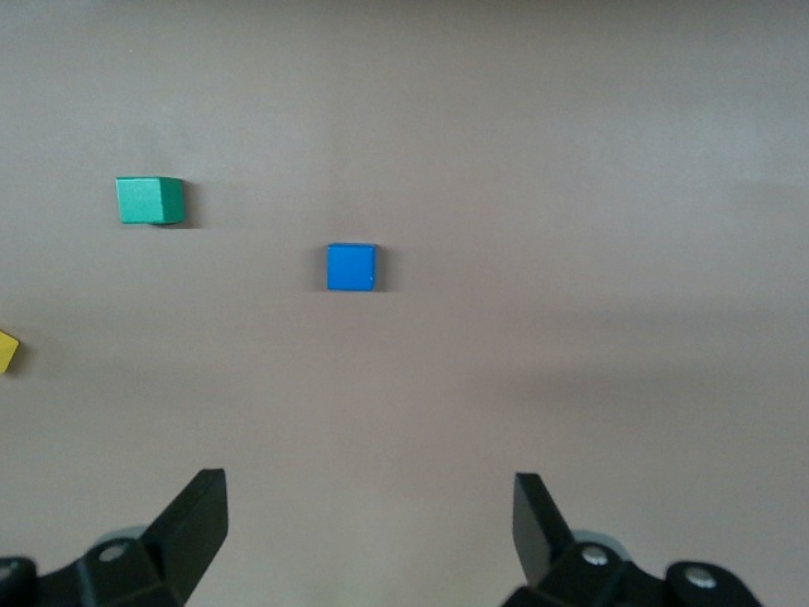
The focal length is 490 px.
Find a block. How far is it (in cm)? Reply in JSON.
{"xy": [147, 199], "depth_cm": 52.0}
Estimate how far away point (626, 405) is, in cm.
61.1
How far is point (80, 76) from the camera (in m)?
0.546
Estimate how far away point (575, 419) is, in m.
0.615
